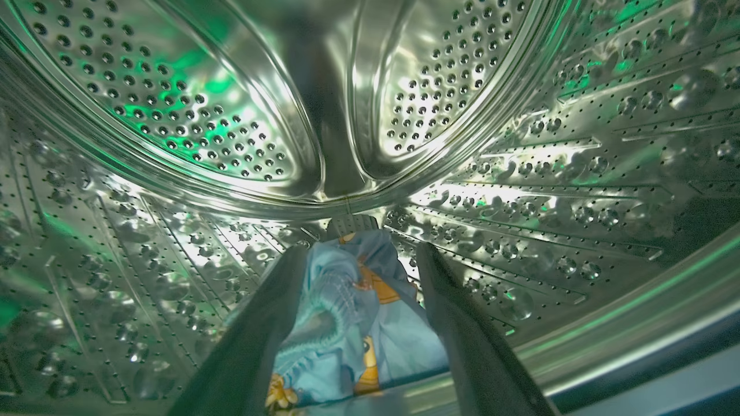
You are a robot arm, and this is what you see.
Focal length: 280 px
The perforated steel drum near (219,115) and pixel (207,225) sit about 5.1 in from each other.
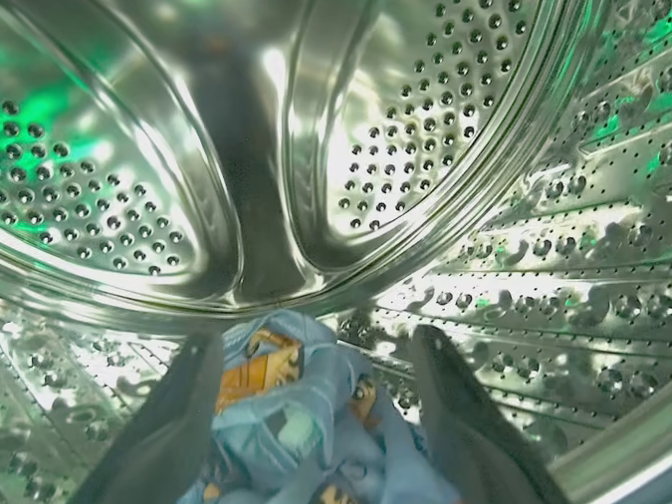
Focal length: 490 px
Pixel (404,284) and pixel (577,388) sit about 6.4 in from each other.
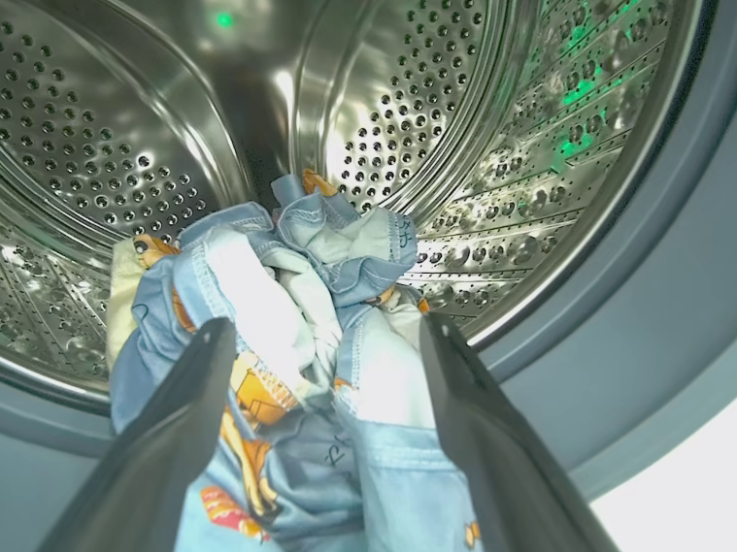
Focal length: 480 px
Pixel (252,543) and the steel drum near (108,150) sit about 16.2 in from each other.
